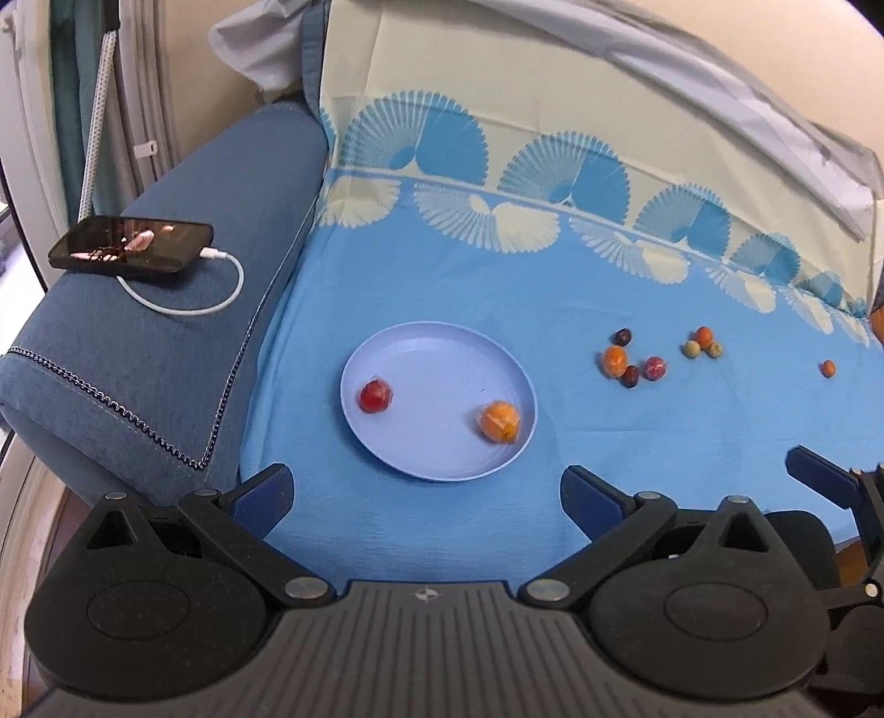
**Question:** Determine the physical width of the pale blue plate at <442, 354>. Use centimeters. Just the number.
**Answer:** 19.9

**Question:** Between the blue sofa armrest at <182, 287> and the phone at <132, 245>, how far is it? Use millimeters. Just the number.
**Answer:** 68

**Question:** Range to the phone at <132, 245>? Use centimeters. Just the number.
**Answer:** 27.1

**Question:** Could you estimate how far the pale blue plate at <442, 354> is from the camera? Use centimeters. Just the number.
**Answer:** 46.5

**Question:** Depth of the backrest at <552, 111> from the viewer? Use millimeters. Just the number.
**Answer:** 613

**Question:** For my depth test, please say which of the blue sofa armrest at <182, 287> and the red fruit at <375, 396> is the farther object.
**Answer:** red fruit

